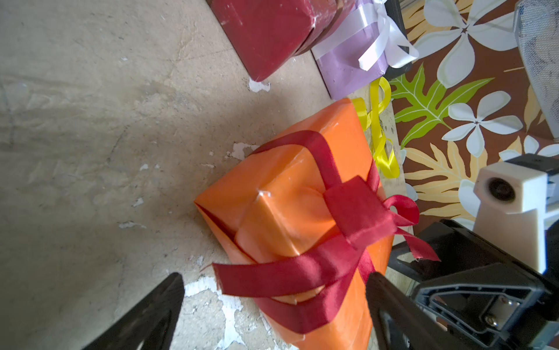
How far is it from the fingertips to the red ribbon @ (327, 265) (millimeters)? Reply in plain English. Straight-line range from the fingertips to the red ribbon @ (327, 265): 26 millimeters.
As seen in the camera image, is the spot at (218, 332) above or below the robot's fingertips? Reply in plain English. In the camera image, the spot at (218, 332) is below the robot's fingertips.
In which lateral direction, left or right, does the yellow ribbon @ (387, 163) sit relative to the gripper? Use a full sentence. For alignment with the yellow ribbon @ (387, 163), the direction of travel is right.
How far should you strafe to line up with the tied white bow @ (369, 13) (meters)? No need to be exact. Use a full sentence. The TCP must translate sideways to align with the tied white bow @ (369, 13), by 0.11 meters right.
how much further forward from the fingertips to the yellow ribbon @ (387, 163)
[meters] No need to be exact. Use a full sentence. Measured along the approach axis, the fingertips are short of the yellow ribbon @ (387, 163) by 0.33 meters.
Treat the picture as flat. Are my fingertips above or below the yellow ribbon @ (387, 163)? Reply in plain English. The fingertips appear below the yellow ribbon @ (387, 163) in the picture.
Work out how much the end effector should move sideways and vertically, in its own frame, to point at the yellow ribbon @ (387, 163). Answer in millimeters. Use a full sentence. The sideways and vertical offset from the gripper's axis to the yellow ribbon @ (387, 163) is 238 millimeters right and 86 millimeters down.
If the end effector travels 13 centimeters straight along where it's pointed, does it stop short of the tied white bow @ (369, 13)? yes
